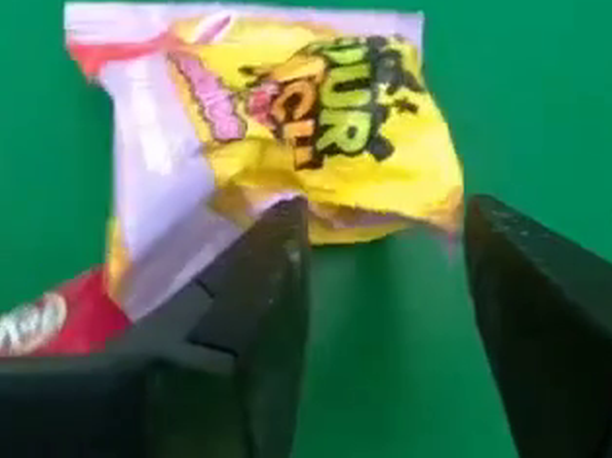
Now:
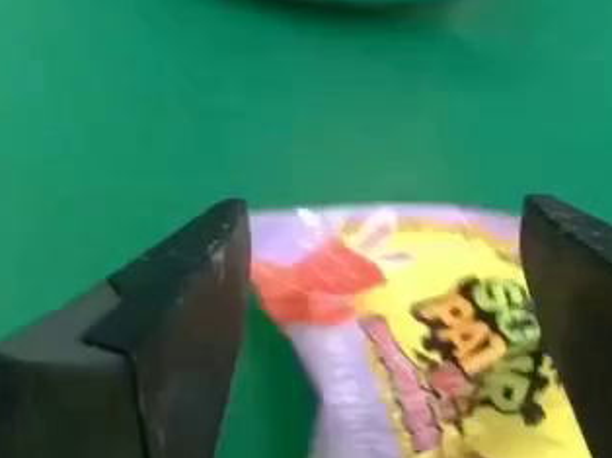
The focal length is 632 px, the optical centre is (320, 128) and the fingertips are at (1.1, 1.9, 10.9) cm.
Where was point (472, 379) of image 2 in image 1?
[309, 120]
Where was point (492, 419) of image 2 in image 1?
[339, 164]
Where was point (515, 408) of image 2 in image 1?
[360, 147]
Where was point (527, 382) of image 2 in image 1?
[368, 117]
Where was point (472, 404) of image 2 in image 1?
[313, 150]
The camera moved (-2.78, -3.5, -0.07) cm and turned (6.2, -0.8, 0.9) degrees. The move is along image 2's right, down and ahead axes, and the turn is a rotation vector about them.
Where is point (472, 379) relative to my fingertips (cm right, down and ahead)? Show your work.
In image 1: (309, 120)
Lens distortion: small
Corrected for the turn = (309, 120) rotated by (-6.2, 0.8, -0.9) degrees = (318, 189)
Shift in y = 189 − 379 = -190 px
Pixels from centre = 189 − 128 = 61 px
Depth = (focal length × move down − pixels from centre × move ahead) / shift = (632 × (-3.5) − 61 × (-0.07)) / (-190) = (-2212 − (-4.27)) / (-190) = -2207.73 / (-190) = 11.6 cm
Right of the camera = (x − centre x) × depth / focal length = (472 − 320) × 11.6 / 632 = 2.8 cm
Down from the camera = (y − centre y) × depth / focal length = (379 − 128) × 11.6 / 632 = 4.6 cm
Offset = (right, down, depth) − fingertips = (2.8, 4.6, 11.6) − (1.1, 1.9, 10.9) = (1.7, 2.7, 0.7) cm
Would closing now pinch that exact spot? no
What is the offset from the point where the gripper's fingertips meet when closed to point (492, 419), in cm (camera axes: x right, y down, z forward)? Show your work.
In image 1: (339, 164)
Lens distortion: small
Corrected for the turn = (339, 164) rotated by (-6.2, 0.8, -0.9) degrees = (349, 233)
Shift in y = 233 − 419 = -186 px
Pixels from centre = 233 − 128 = 105 px
Depth = (focal length × move down − pixels from centre × move ahead) / shift = (632 × (-3.5) − 105 × (-0.07)) / (-186) = (-2212 − (-7.35)) / (-186) = -2204.65 / (-186) = 11.9 cm
Right of the camera = (x − centre x) × depth / focal length = (492 − 320) × 11.9 / 632 = 3.2 cm
Down from the camera = (y − centre y) × depth / focal length = (419 − 128) × 11.9 / 632 = 5.5 cm
Offset = (right, down, depth) − fingertips = (3.2, 5.5, 11.9) − (1.1, 1.9, 10.9) = (2.1, 3.6, 1.0) cm
Would closing now pinch that exact spot? no
